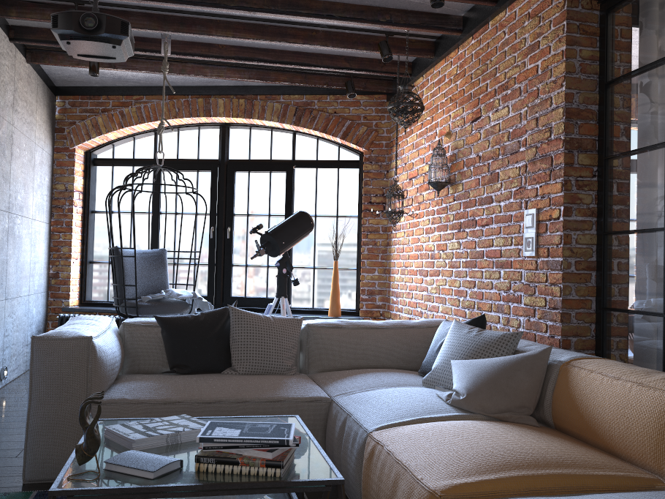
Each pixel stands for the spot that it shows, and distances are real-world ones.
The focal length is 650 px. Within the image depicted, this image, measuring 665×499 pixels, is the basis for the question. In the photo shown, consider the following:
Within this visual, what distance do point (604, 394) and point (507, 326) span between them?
1481mm

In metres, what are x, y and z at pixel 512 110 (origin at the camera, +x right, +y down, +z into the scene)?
(1.05, -0.81, 3.81)

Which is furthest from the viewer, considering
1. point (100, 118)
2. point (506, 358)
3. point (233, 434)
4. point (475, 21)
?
point (100, 118)

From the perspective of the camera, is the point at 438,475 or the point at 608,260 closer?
the point at 438,475

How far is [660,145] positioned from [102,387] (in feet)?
9.00

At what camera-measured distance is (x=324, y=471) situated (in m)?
1.83

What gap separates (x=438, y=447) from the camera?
2.17 m

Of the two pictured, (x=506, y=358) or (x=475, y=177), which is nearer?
(x=506, y=358)

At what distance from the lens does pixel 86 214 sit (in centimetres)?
663

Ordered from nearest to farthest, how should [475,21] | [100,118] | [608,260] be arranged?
[608,260], [475,21], [100,118]

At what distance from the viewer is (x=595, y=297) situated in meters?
3.30

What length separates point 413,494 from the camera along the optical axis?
1.94m

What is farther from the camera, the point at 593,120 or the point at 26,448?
the point at 593,120

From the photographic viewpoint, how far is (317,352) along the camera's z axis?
12.5ft

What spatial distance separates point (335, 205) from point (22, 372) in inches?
1539

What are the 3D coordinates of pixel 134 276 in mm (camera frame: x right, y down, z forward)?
(-1510, 209, 4901)

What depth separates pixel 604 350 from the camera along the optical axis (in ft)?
10.6

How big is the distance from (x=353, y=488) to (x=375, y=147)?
4106 mm

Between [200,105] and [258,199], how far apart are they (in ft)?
125

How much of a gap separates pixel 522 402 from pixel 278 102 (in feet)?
14.4

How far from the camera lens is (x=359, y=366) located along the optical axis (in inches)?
151

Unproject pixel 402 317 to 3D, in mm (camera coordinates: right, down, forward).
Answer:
(604, 586, 5636)

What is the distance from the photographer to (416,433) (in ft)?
7.73
